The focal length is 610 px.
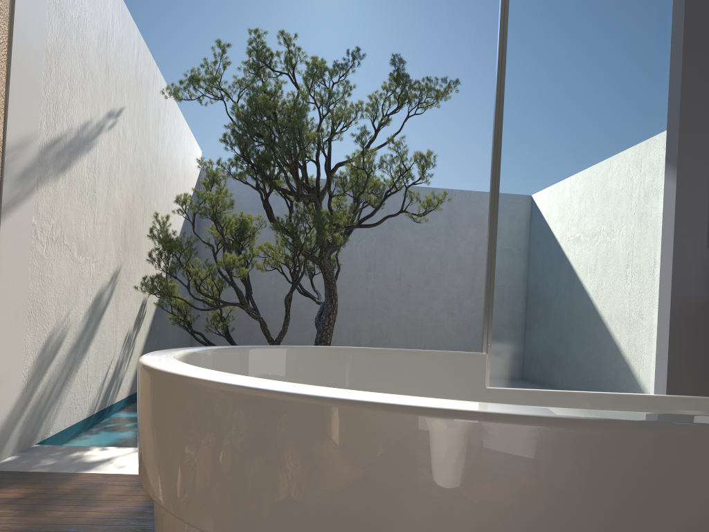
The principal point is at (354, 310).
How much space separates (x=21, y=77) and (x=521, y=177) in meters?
2.45

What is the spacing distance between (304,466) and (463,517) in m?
0.12

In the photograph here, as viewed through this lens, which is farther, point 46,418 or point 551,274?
point 46,418

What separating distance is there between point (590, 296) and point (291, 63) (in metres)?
3.17

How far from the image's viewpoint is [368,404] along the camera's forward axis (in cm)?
45

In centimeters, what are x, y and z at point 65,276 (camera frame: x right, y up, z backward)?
(-171, 20, -362)

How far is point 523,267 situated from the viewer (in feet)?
9.97

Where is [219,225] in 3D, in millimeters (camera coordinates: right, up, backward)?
(-1168, 737, -5311)

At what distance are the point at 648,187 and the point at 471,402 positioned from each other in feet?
10.1

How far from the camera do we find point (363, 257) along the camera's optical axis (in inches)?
349

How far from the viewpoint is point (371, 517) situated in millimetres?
445

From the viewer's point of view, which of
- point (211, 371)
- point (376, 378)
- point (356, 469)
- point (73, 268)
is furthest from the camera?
point (73, 268)

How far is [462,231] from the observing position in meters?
9.03

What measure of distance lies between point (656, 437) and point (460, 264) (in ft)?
28.7

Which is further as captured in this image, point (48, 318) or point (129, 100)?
point (129, 100)

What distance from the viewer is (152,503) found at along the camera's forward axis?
2.40m

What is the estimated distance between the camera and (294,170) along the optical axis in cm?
541

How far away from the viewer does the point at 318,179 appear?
529 cm

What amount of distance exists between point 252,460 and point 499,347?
8.70 feet

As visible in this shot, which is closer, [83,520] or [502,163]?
[83,520]

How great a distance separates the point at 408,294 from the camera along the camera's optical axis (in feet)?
29.3

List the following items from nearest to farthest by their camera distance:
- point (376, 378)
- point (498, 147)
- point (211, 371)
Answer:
point (211, 371), point (376, 378), point (498, 147)

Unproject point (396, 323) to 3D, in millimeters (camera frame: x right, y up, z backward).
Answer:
(609, -195, -8907)
